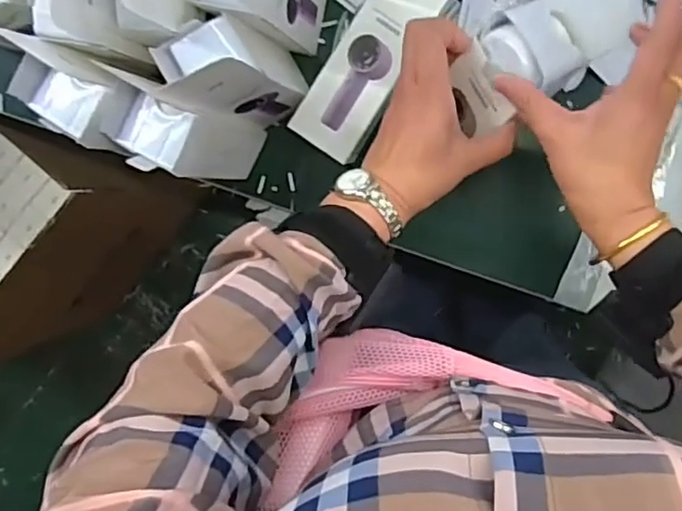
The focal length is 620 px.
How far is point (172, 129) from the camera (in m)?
0.558
